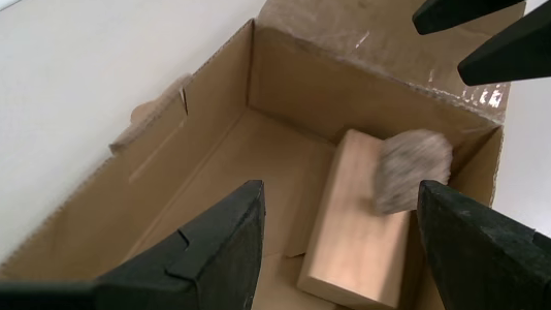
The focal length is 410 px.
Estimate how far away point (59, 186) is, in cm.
32.1
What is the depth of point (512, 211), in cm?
35.7
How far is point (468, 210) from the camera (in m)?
0.08
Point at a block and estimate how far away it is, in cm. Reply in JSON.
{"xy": [352, 269], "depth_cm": 26.4}
